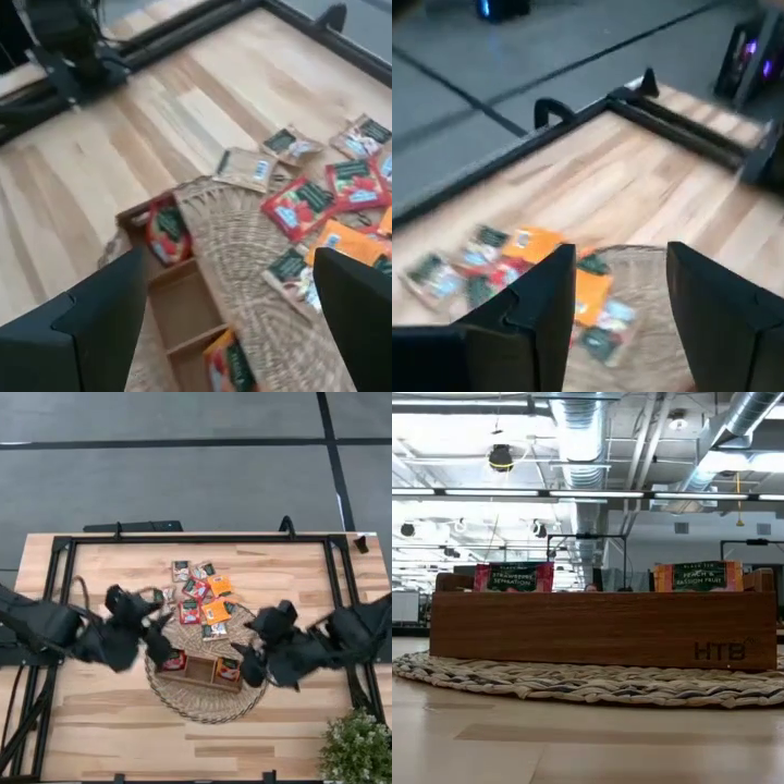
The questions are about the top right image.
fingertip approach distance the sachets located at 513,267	31.1 cm
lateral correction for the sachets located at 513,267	left
